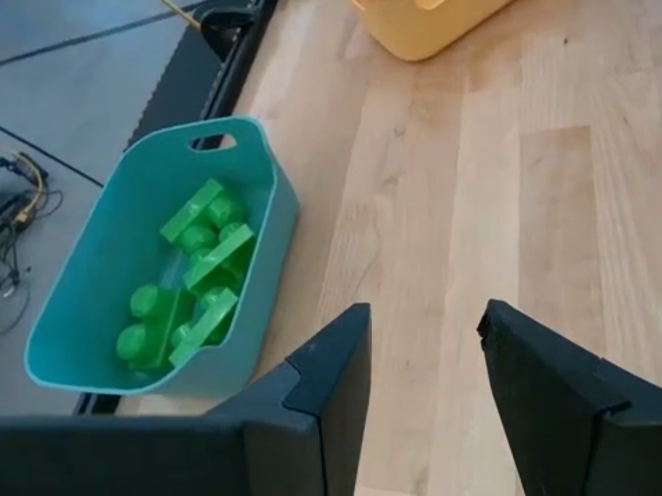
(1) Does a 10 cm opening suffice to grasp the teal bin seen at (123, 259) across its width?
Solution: no
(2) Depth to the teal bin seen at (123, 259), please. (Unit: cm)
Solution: 35.1
